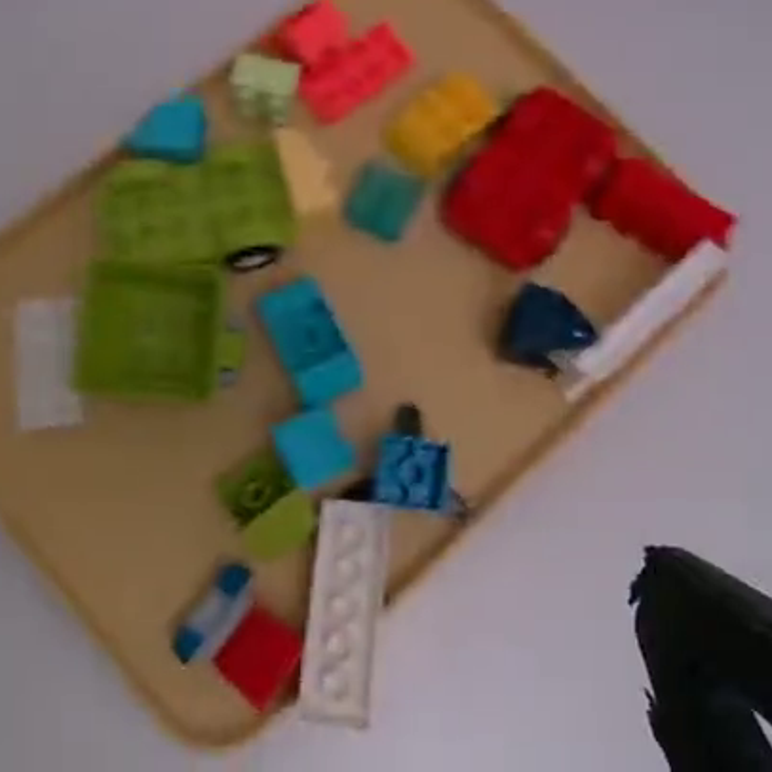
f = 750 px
Q1. Hey, how wide's the white plate? Answer in centimeters. Leave out the unit.
A1. 3.3

Q2. I'm curious how long the white plate is. Answer in centimeters. Leave out the unit.
A2. 9.4

Q3. How long do you think the yellow block is? Answer in centimeters. Leave out the unit.
A3. 6.1

Q4. distance from the white plate at (345,613) to the yellow block at (442,122)? Answer in centimeters. Leave out the unit.
A4. 25.0

Q5. Is it the white plate or the yellow block that's closer to the camera?
A5. white plate

